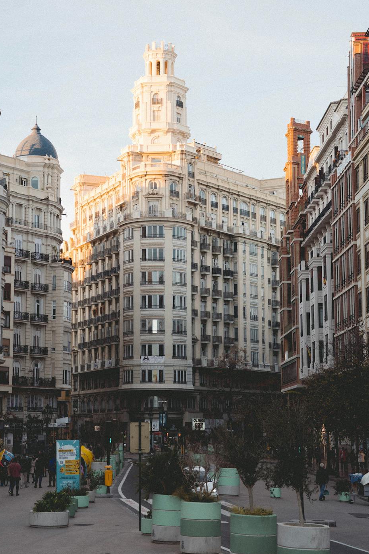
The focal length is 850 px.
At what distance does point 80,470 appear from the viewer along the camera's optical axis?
1322 inches

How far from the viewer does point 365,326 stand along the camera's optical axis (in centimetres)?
5127

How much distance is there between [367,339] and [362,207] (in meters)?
12.0

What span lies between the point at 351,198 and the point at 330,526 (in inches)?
1315

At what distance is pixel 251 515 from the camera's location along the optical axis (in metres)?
14.4

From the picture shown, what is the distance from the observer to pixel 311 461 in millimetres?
16238

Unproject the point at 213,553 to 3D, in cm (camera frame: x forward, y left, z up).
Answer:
(1669, -56, -543)

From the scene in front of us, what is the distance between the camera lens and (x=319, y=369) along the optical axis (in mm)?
50852

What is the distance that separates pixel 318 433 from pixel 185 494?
3.26 meters

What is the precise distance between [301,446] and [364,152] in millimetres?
38499

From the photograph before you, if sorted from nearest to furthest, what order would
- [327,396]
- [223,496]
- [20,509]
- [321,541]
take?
[321,541], [20,509], [223,496], [327,396]

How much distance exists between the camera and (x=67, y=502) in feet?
74.6

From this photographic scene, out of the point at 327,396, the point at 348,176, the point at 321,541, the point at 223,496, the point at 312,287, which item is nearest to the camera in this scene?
the point at 321,541

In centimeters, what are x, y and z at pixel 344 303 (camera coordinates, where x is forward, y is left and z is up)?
(5727, -1076, -180)

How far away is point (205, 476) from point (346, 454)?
36.2m

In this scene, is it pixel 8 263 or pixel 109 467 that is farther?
pixel 8 263

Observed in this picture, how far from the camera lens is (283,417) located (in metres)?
17.1

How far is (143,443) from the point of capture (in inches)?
955

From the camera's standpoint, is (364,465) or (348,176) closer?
(364,465)

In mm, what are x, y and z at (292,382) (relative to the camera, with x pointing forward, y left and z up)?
(72698, -9196, -9017)

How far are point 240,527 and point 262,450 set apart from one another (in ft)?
13.5

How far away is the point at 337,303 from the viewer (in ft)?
196

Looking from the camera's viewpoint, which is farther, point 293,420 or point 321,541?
point 293,420
